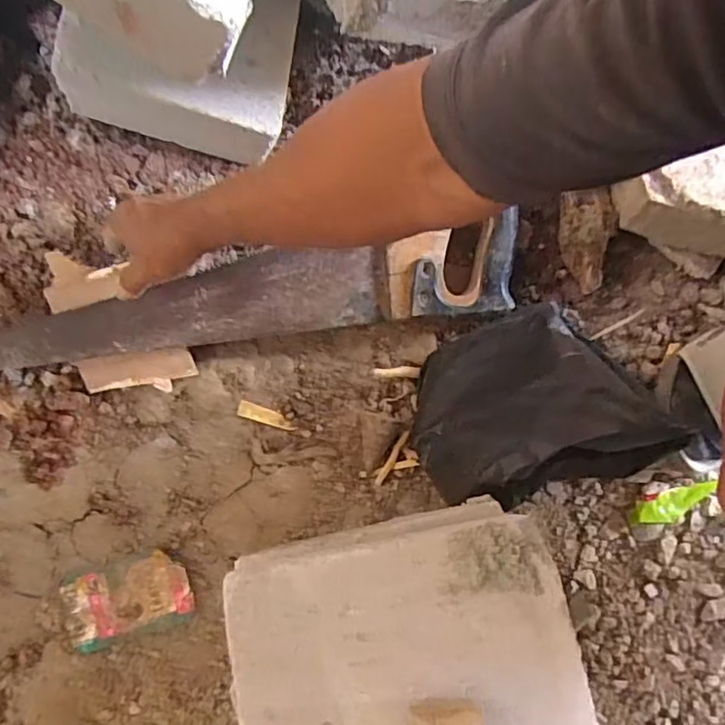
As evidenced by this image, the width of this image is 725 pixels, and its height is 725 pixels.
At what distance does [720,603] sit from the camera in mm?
563

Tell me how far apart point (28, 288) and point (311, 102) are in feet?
1.11

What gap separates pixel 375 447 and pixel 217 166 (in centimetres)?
32.5

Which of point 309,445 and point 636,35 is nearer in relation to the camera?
point 636,35

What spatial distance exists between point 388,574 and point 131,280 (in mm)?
321

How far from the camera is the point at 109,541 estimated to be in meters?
0.56

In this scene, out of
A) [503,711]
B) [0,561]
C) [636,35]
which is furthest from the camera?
[0,561]

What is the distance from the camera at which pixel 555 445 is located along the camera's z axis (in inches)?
18.24

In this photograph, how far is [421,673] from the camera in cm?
33.6

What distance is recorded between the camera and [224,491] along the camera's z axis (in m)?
0.57

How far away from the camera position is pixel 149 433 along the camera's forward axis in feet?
1.89

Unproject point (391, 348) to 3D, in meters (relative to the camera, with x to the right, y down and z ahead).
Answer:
(0.030, -0.013, 0.611)

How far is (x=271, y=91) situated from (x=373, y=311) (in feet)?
0.74

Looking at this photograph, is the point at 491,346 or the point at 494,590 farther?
the point at 491,346

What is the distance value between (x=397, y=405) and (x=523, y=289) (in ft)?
0.58

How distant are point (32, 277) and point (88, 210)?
80 mm

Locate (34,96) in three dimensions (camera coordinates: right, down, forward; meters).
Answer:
(-0.308, -0.249, 0.569)

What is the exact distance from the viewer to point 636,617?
0.56m

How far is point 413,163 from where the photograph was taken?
0.998 feet

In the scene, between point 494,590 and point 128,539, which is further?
point 128,539

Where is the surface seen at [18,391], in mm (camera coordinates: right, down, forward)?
(-320, 27, 554)

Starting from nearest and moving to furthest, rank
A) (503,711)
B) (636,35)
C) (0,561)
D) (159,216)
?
1. (636,35)
2. (503,711)
3. (159,216)
4. (0,561)

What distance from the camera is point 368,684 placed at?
13.17 inches
